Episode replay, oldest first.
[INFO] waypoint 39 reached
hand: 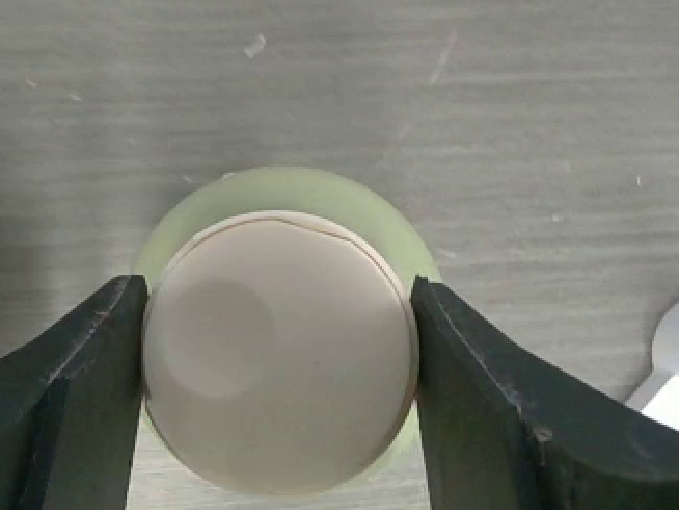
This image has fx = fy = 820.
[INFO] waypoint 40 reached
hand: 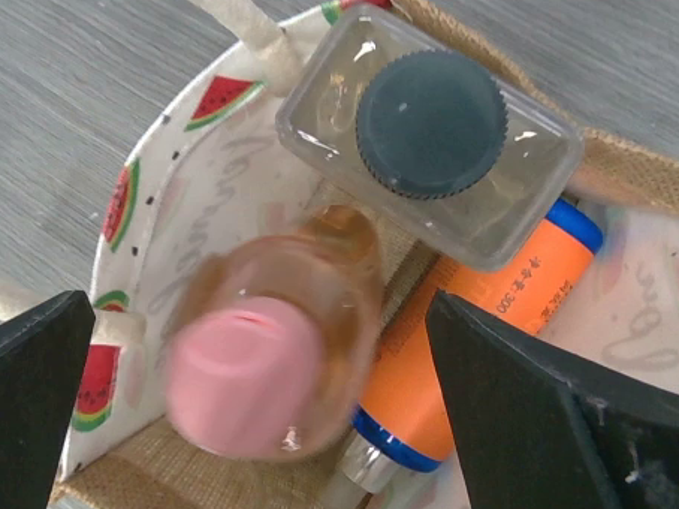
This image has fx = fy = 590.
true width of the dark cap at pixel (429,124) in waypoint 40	3.5 cm
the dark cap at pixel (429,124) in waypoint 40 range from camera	13.4 cm
